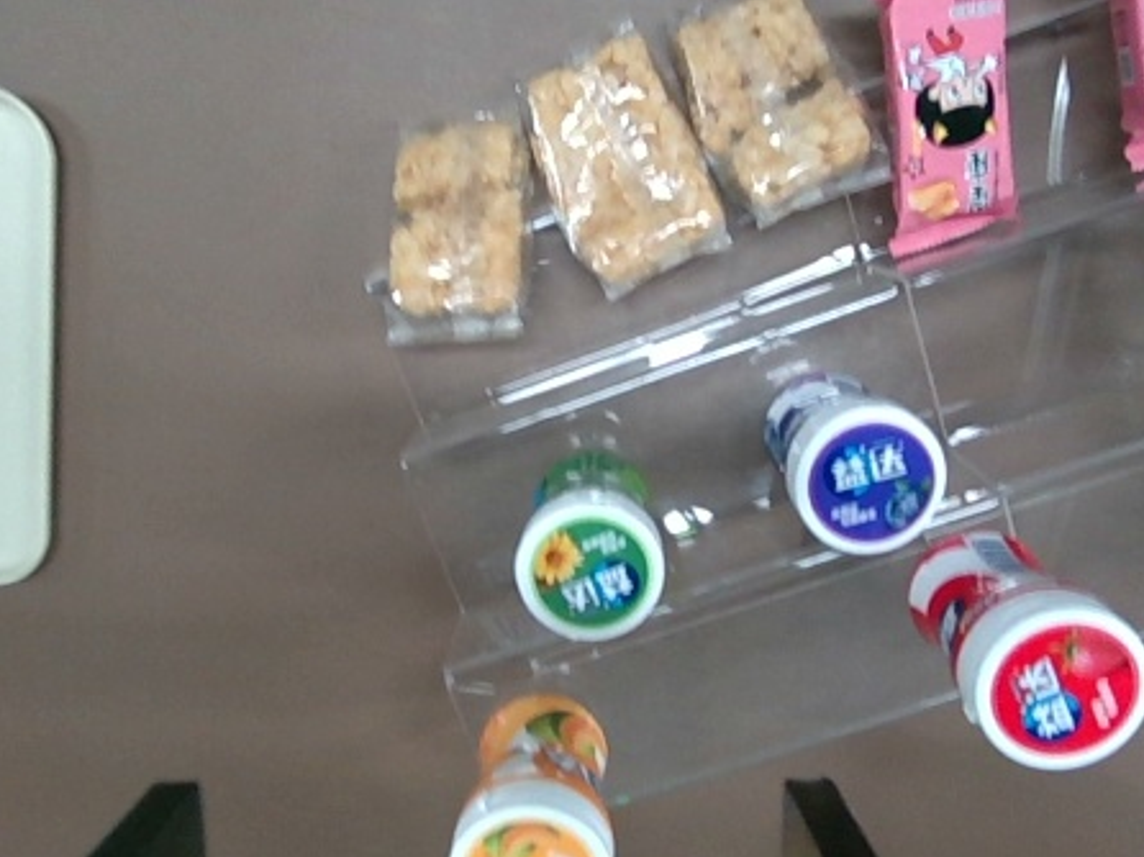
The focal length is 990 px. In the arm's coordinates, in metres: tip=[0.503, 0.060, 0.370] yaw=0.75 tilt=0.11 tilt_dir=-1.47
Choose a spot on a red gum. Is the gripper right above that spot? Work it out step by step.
Red gum: pixel (1040, 658)
Spot straight below the gripper: (596, 399)
Gap right in the image ~ 0.144 m
Gap up in the image ~ -0.044 m
Image right, in the arm's axes = (cos(yaw), sin(yaw)) = (cos(0.75), sin(0.75)) = (0.732, 0.682)
Image up, in the arm's axes = (-sin(yaw), cos(yaw)) = (-0.682, 0.732)
Move = gap right * image right + gap up * image up = 0.144 * (0.732, 0.682) + (-0.044) * (-0.682, 0.732) = (0.135, 0.066) m
Goal = tip + move = (0.503, 0.060) + (0.135, 0.066) = (0.638, 0.126) m
Length of the move = sqrt(0.135**2 + 0.066**2) = 0.150 m
Lined up (within 0.02 m)? 0.150 >= 0.02, so no
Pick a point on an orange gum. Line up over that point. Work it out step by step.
Orange gum: pixel (532, 840)
Spot straight below the gripper: (596, 399)
Gap right in the image ~ -0.013 m
Gap up in the image ~ -0.107 m
Image right, in the arm's axes = (cos(yaw), sin(yaw)) = (cos(0.75), sin(0.75)) = (0.732, 0.682)
Image up, in the arm's axes = (-sin(yaw), cos(yaw)) = (-0.682, 0.732)
Move = gap right * image right + gap up * image up = -0.013 * (0.732, 0.682) + (-0.107) * (-0.682, 0.732) = (0.063, -0.087) m
Goal = tip + move = (0.503, 0.060) + (0.063, -0.087) = (0.566, -0.027) m
Length of the move = sqrt(0.063**2 + (-0.087)**2) = 0.107 m
Already lined up (within 0.02 m)? 0.107 >= 0.02, so no
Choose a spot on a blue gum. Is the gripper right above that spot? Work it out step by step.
Blue gum: pixel (865, 468)
Spot straight below the gripper: (596, 399)
Gap right in the image ~ 0.103 m
Gap up in the image ~ 0.002 m
Image right, in the arm's axes = (cos(yaw), sin(yaw)) = (cos(0.75), sin(0.75)) = (0.732, 0.682)
Image up, in the arm's axes = (-sin(yaw), cos(yaw)) = (-0.682, 0.732)
Move = gap right * image right + gap up * image up = 0.103 * (0.732, 0.682) + 0.002 * (-0.682, 0.732) = (0.074, 0.072) m
Goal = tip + move = (0.503, 0.060) + (0.074, 0.072) = (0.577, 0.132) m
Length of the move = sqrt(0.074**2 + 0.072**2) = 0.103 m
Lined up (within 0.02 m)? 0.103 >= 0.02, so no
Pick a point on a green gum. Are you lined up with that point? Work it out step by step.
Green gum: pixel (591, 550)
Spot straight below the gripper: (596, 399)
Gap right in the image ~ 0.004 m
Gap up in the image ~ -0.028 m
Image right, in the arm's axes = (cos(yaw), sin(yaw)) = (cos(0.75), sin(0.75)) = (0.732, 0.682)
Image up, in the arm's axes = (-sin(yaw), cos(yaw)) = (-0.682, 0.732)
Move = gap right * image right + gap up * image up = 0.004 * (0.732, 0.682) + (-0.028) * (-0.682, 0.732) = (0.022, -0.018) m
Goal = tip + move = (0.503, 0.060) + (0.022, -0.018) = (0.525, 0.042) m
Length of the move = sqrt(0.022**2 + (-0.018)**2) = 0.028 m
Lined up (within 0.02 m)? 0.028 >= 0.02, so no
